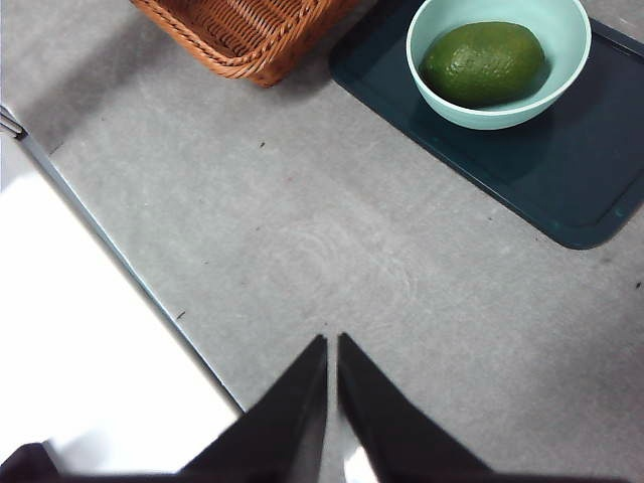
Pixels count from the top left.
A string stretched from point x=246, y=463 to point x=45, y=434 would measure 374 millimetres.
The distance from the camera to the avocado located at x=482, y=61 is 315 millimetres.
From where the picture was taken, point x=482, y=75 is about 319 millimetres away.
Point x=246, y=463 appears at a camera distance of 68 millimetres.
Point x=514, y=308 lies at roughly 313 millimetres from the camera.
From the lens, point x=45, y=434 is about 355 millimetres away.
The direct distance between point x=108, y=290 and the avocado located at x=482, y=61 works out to 342 millimetres.
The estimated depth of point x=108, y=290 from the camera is 383 millimetres.
